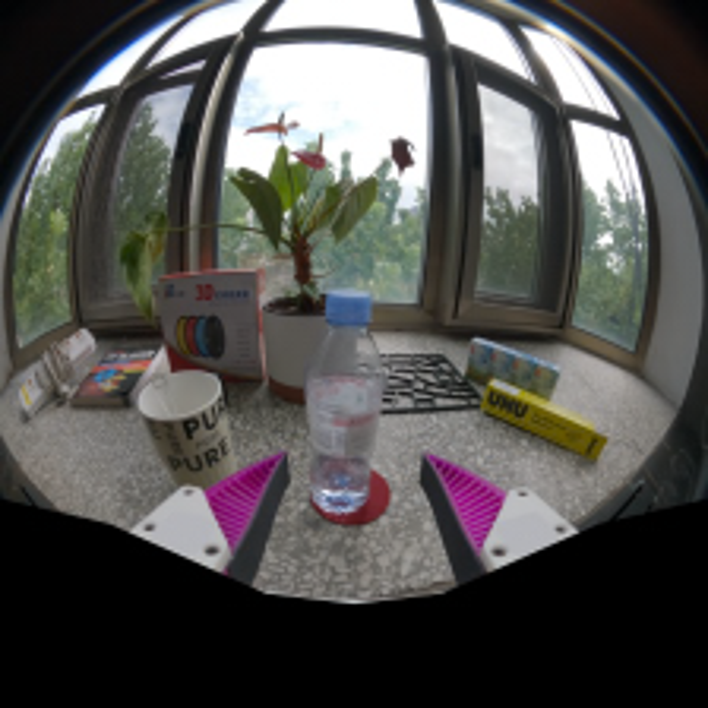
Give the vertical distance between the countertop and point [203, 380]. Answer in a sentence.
It's 0.122 metres up.
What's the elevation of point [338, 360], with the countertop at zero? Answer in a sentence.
Its height is 0.175 metres.
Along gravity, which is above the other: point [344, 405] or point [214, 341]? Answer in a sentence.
Point [344, 405] is higher.
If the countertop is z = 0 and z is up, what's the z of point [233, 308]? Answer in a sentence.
Its height is 0.144 metres.
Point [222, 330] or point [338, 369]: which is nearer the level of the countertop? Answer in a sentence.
It's point [222, 330].
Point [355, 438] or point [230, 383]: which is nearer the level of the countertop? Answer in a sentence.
Point [230, 383] is lower.
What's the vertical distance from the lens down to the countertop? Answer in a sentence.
The camera is at 0.252 metres.
